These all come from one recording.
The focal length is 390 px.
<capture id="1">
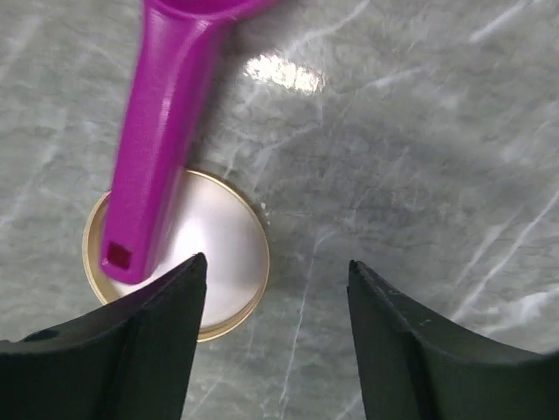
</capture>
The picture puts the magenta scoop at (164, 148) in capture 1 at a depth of 6 inches.
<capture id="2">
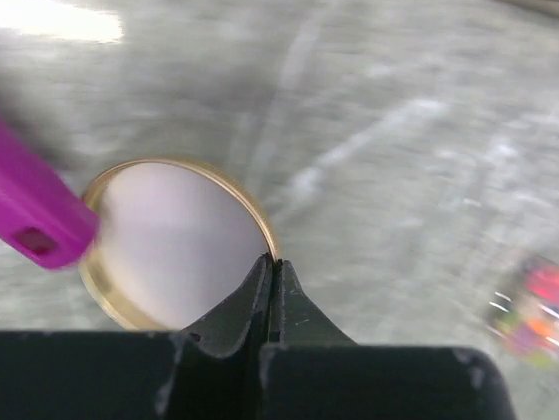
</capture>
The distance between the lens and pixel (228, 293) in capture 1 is 8 inches.
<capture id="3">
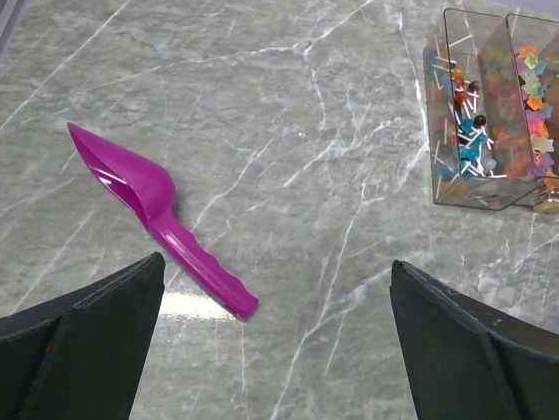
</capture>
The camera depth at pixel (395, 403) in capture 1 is 3 inches.
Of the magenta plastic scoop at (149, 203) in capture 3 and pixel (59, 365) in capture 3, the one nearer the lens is pixel (59, 365) in capture 3.
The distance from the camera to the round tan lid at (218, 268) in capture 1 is 7 inches.
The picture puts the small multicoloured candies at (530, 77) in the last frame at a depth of 20 inches.
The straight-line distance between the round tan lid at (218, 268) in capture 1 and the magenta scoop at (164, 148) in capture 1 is 3 inches.
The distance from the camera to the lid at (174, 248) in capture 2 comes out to 6 inches.
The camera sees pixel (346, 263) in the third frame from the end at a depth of 7 inches.
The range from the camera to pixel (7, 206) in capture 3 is 14 inches.
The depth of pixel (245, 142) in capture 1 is 7 inches.
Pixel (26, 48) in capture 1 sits 7 inches from the camera.
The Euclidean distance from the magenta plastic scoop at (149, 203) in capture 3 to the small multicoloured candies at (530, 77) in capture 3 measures 19 inches.
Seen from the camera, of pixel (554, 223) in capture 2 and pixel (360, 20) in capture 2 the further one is pixel (554, 223) in capture 2.
